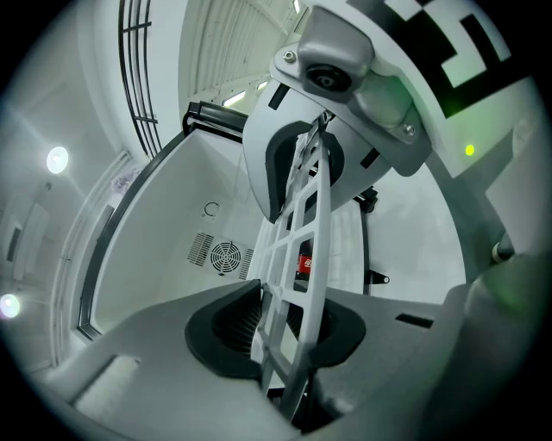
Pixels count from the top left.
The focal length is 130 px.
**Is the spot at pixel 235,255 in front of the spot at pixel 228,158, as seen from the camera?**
no

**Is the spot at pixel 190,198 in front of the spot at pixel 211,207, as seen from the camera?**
yes

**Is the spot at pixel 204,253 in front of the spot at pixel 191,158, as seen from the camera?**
no

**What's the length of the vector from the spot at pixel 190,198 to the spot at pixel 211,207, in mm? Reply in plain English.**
approx 76mm

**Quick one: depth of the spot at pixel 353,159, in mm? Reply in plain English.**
71mm, roughly.

